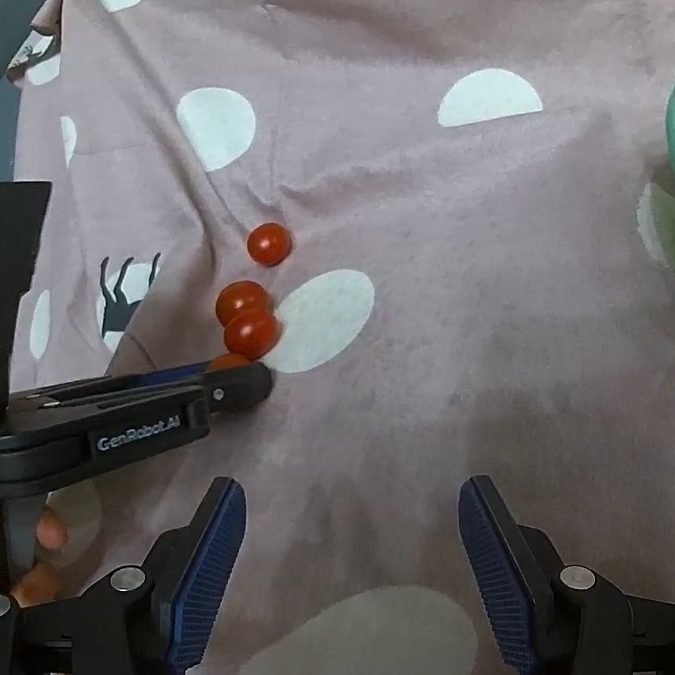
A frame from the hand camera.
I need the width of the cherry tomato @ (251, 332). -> about 3.1 cm
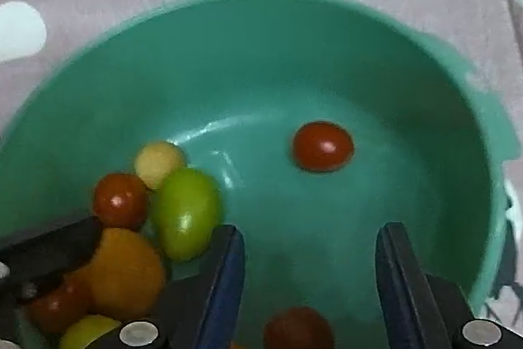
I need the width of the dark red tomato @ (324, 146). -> about 3.1 cm
